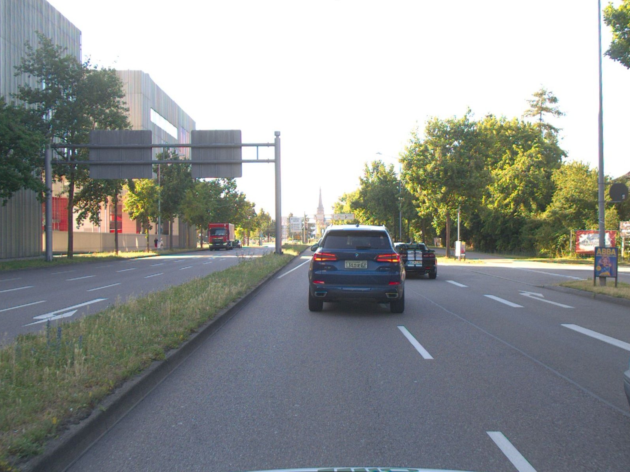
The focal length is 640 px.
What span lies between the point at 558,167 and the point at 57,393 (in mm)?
55289

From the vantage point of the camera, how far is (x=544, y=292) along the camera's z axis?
728 inches

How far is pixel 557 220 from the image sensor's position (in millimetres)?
48367

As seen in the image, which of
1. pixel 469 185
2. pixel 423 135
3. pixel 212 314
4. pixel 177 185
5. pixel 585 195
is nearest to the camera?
pixel 212 314

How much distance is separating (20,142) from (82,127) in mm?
8944

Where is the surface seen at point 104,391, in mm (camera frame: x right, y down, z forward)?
(-1738, 1221, 5310)

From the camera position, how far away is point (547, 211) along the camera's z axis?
49.8m

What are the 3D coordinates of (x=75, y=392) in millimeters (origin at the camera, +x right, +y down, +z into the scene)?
(-1942, 1212, 5225)

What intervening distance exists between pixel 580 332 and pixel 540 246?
121 feet

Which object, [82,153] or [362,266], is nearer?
[362,266]

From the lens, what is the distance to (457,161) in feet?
136

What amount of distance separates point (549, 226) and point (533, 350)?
3988cm

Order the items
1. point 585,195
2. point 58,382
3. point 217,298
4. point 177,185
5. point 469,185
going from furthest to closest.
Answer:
point 177,185 > point 585,195 > point 469,185 > point 217,298 > point 58,382

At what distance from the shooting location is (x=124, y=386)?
5681mm

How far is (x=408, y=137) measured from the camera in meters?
43.3

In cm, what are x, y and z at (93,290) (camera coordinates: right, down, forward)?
(-641, 152, 1867)

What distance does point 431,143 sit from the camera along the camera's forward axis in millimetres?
43016

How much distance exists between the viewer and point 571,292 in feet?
60.5

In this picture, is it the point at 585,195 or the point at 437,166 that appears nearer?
the point at 437,166

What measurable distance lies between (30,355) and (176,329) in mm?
2232

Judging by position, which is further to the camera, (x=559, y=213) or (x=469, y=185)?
(x=559, y=213)

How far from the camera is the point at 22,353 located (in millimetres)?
6378

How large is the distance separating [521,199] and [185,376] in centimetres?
5204
